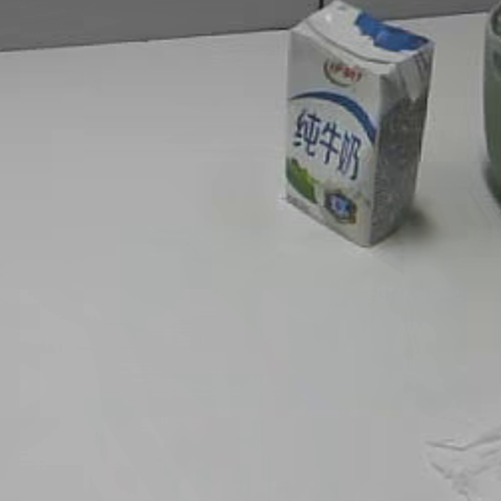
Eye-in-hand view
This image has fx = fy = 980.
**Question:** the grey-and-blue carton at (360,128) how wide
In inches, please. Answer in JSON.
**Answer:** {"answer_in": 2.6}

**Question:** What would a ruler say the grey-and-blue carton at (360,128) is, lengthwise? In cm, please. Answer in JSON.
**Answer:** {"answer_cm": 10.7}

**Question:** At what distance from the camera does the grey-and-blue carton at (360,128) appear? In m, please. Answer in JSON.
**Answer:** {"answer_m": 0.466}

